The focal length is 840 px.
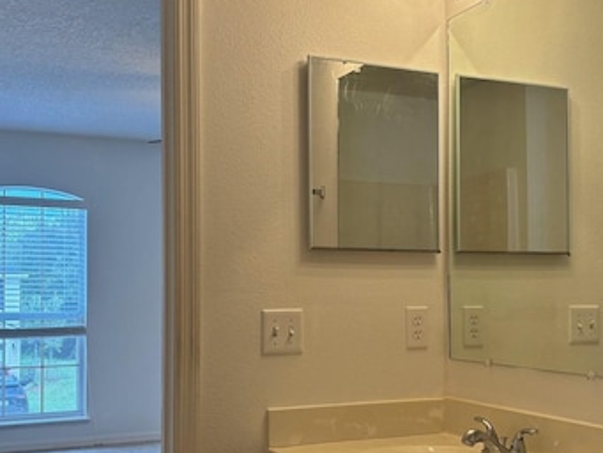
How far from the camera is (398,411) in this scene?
85.8 inches

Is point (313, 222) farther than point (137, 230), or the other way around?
point (137, 230)

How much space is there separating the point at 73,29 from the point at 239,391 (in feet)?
7.49

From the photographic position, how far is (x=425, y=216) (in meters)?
2.25

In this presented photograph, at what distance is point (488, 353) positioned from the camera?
2122 mm

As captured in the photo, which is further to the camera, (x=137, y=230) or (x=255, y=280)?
(x=137, y=230)

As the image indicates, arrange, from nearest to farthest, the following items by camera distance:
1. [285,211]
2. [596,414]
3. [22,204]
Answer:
[596,414] < [285,211] < [22,204]

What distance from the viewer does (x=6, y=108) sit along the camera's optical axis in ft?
17.6

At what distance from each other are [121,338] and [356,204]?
4561 millimetres

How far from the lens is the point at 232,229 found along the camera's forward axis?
6.67 ft

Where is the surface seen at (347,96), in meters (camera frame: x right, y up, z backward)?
(0.12, 0.33, -2.17)

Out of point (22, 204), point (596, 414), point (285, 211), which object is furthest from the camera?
point (22, 204)

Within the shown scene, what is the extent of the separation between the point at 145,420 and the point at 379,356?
15.1 feet

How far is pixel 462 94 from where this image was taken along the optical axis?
7.40 feet

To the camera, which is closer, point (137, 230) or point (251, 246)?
point (251, 246)

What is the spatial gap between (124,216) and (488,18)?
4.65 meters

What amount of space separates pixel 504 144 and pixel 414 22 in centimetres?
43

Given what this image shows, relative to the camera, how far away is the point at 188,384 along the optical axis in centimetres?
195

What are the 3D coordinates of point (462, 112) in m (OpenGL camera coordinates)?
(0.43, 0.31, -2.26)

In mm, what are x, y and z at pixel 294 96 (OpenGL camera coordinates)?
(-17, 326, -2133)

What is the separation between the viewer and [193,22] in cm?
201

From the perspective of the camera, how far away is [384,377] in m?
2.19

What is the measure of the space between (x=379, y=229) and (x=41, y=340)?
4601 mm
